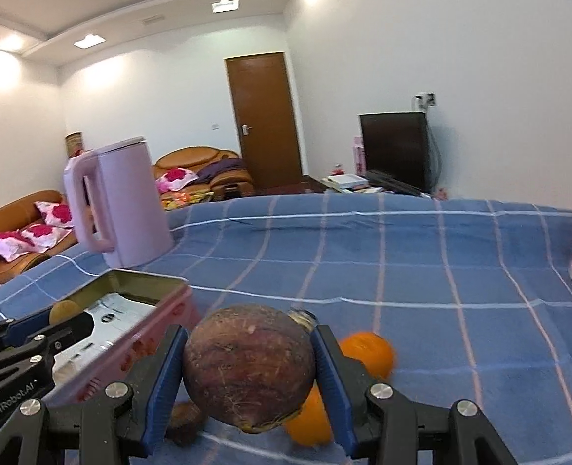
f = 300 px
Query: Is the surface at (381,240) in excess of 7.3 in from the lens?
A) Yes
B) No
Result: A
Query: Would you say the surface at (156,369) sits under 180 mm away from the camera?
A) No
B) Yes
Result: B
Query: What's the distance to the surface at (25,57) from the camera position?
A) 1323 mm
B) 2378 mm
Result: B
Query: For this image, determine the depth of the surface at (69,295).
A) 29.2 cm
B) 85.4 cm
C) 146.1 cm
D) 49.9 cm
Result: A
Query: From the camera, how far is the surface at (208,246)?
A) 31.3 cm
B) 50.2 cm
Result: B
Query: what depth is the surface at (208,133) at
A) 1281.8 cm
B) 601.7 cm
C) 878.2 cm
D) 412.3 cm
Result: D
